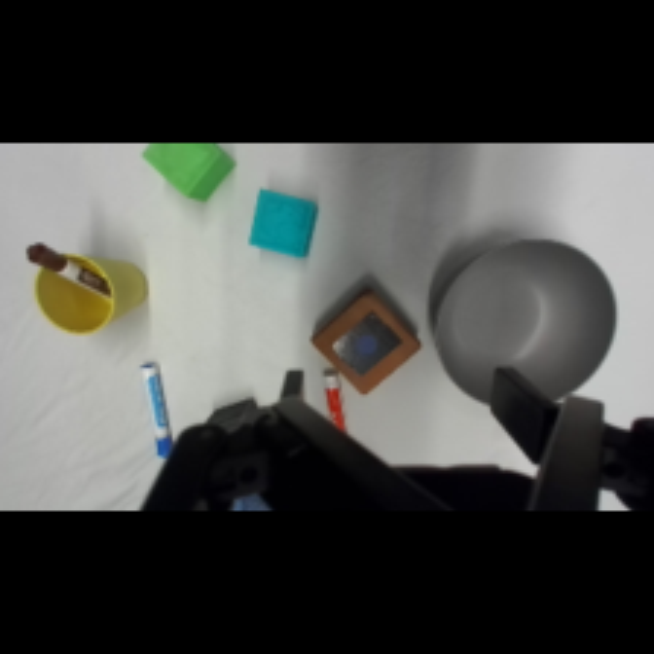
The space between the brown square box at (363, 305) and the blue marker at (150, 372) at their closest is 20.2 centimeters.
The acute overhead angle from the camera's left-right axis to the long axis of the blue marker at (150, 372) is 87°.
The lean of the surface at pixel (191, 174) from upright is 89°.
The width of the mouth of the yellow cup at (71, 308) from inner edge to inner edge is 7.6 centimeters.
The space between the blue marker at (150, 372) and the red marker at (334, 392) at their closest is 20.7 centimeters.
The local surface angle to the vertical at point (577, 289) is 30°.
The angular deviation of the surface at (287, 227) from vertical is 89°.
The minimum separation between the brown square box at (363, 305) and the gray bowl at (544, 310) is 1.9 centimeters.
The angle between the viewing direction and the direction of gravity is 12°.
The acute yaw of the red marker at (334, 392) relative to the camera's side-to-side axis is 79°.
